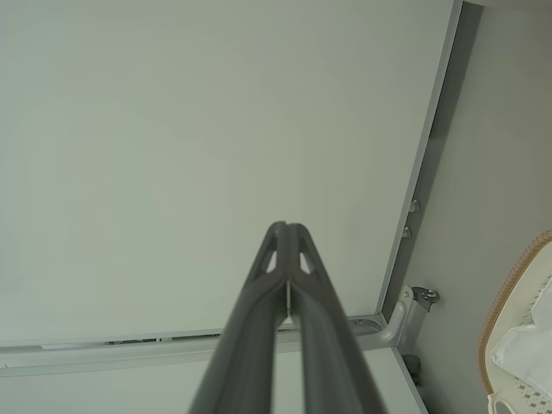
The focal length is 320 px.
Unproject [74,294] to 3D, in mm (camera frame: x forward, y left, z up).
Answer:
(901, 587, -254)

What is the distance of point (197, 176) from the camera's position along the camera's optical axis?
0.764m

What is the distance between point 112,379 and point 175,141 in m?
0.662

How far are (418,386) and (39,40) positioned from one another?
4.227ft

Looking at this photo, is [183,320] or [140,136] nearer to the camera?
[140,136]

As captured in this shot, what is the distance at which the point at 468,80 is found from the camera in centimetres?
72.7

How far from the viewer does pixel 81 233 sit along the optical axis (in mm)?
800

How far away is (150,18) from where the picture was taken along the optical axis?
1.991 feet

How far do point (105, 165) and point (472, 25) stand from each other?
2.850 feet

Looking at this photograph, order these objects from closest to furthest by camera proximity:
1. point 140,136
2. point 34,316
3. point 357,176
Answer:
1. point 140,136
2. point 357,176
3. point 34,316

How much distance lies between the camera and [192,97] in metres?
0.682

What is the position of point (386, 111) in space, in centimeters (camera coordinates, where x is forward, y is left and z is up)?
(72.8, -25.1, 21.5)

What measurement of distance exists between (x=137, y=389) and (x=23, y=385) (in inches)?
11.96

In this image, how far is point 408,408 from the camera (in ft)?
2.547

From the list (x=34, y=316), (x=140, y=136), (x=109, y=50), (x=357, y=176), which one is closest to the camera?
(x=109, y=50)

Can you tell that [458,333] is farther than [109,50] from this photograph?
Yes

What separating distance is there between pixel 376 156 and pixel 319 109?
0.613 ft

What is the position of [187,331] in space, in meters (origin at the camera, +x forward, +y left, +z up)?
(0.999, 0.287, -0.401)

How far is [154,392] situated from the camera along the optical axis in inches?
31.41

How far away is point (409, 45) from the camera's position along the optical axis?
0.665 m

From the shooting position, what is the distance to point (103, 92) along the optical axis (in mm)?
653

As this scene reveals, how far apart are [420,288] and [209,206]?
0.625 m
